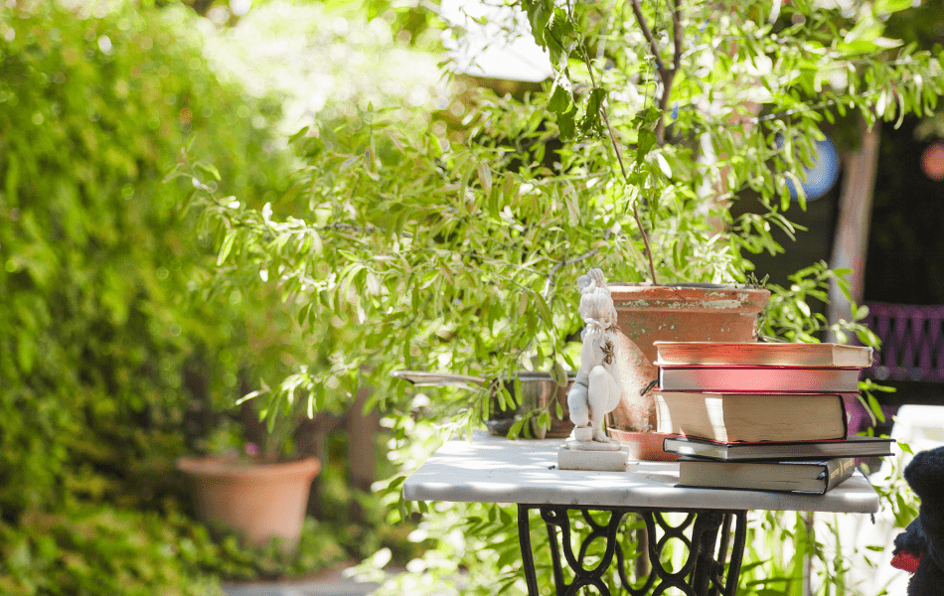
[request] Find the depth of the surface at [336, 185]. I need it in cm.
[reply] 153.2 centimetres or so.
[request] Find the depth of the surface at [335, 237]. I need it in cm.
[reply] 150.8 centimetres or so.
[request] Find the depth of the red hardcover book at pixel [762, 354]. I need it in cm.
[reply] 112.7 centimetres or so.
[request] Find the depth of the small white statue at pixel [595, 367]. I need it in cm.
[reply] 123.0 centimetres or so.
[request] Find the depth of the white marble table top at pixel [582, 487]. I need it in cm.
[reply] 111.1 centimetres or so.
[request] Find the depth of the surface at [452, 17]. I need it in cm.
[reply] 157.6 centimetres or so.
